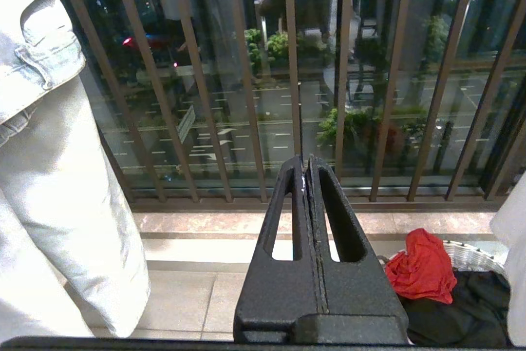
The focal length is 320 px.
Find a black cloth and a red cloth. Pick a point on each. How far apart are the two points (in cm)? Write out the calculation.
Black cloth: at (456, 311), depth ≈ 78.3 cm
Red cloth: at (422, 273), depth ≈ 78.6 cm
Offset in the image plane ≈ 12.8 cm
Depth offset = 78.6 - 78.3 = 0.3 cm
Distance = sqrt(offset in the image plane^2 + depth offset^2) = sqrt(12.8^2 + 0.3^2) = 12.8 cm
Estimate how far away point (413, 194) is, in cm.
103.2
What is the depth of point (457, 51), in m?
0.788
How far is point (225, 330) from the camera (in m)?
1.028
